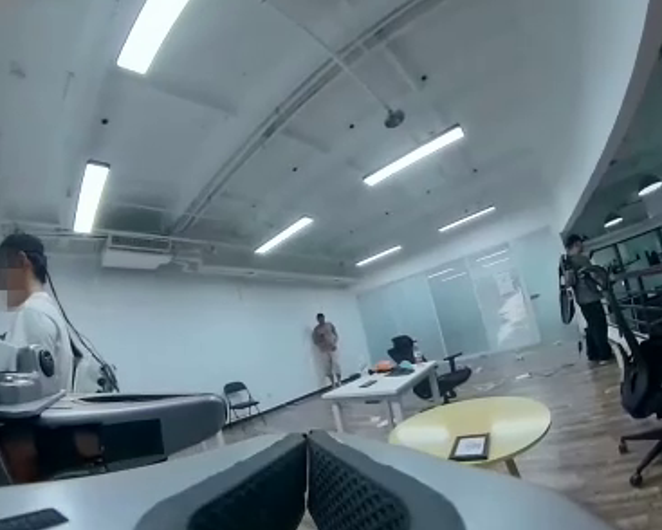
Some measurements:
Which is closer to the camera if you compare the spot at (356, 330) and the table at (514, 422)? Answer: the table at (514, 422)
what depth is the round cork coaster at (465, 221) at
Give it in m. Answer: not in this picture
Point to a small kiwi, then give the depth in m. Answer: not in the image
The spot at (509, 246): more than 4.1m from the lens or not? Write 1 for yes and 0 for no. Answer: 1
